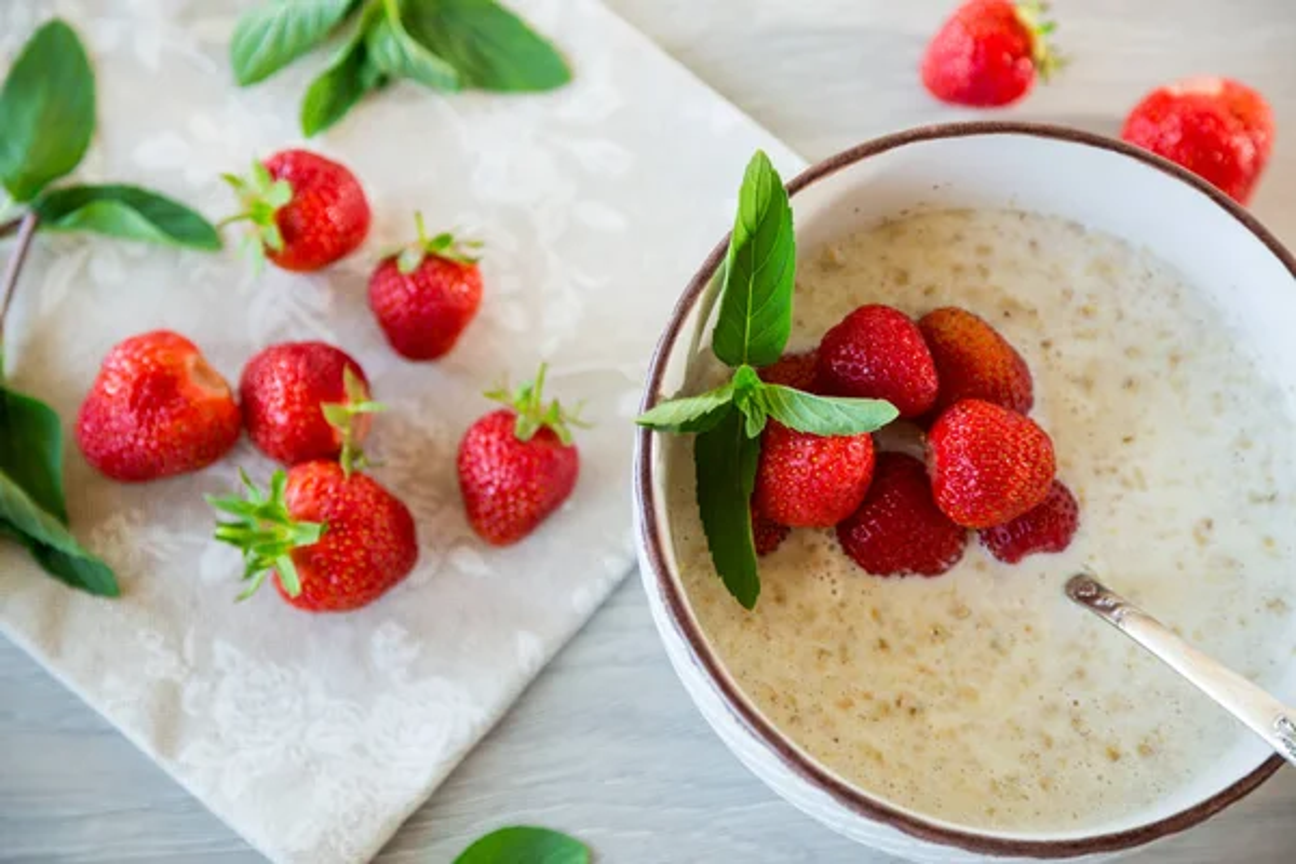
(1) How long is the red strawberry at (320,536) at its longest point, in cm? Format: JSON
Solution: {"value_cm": 4.5}
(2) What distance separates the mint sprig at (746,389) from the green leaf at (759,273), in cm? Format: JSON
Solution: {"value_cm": 2.1}
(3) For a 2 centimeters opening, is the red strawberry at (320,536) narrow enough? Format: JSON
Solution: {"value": false}
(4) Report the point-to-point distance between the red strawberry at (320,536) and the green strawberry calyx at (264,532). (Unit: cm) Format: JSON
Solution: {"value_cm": 1.2}
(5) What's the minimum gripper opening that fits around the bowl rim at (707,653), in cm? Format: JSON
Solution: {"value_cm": 12.5}
